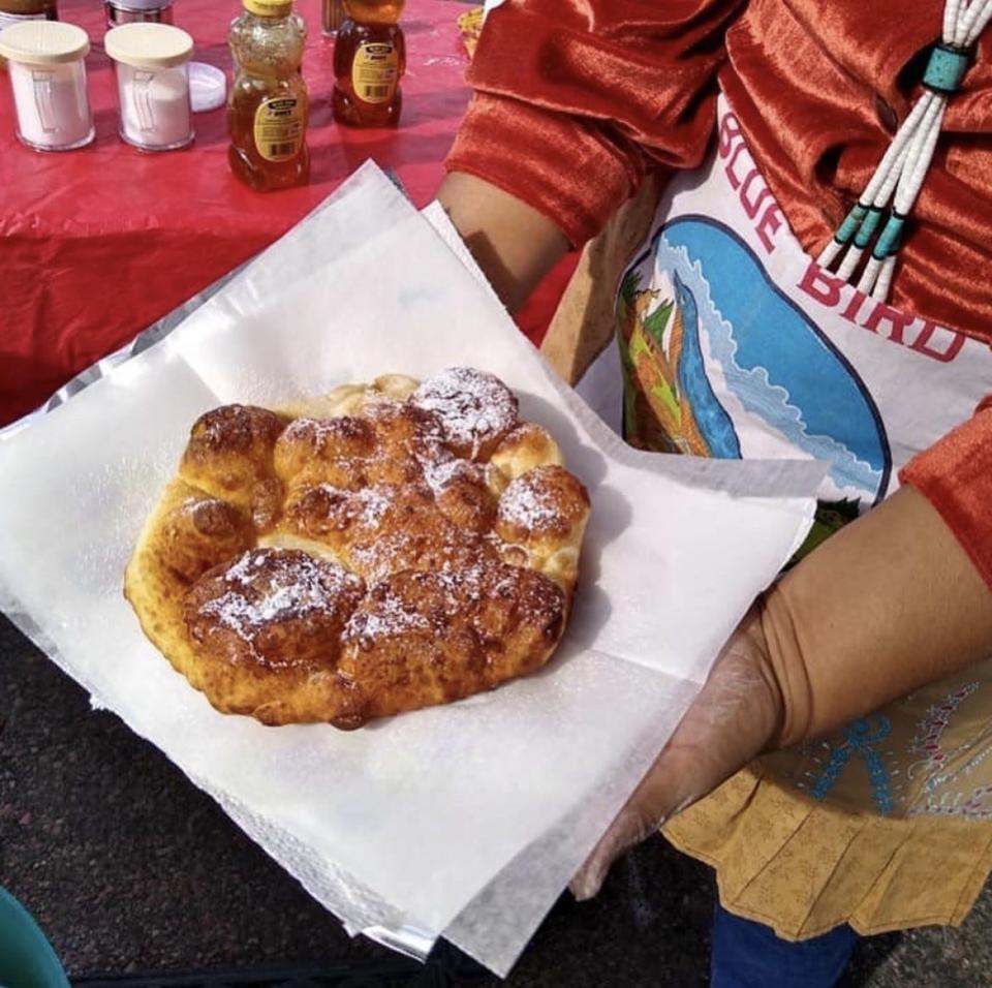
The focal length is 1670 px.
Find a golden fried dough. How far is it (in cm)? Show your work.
Location: (360, 550)
Endpoints: (128, 599), (587, 500)
Apparent size = sqrt((587 - 128)**2 + (599 - 500)**2) = 470 px
Real size ~ 23.5 cm
Depth = focal length * real size / apparent size = 1670 * 23.5 / 470 = 83.5 cm
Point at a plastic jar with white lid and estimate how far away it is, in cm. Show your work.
Location: (152, 84)
Endpoints: (143, 24), (162, 150)
Apparent size = sqrt((162 - 143)**2 + (150 - 24)**2) = 127 px
Real size ~ 9.4 cm
Depth = focal length * real size / apparent size = 1670 * 9.4 / 127 = 123.6 cm
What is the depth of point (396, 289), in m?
0.93
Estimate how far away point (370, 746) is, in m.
0.80
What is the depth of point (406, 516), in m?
0.85
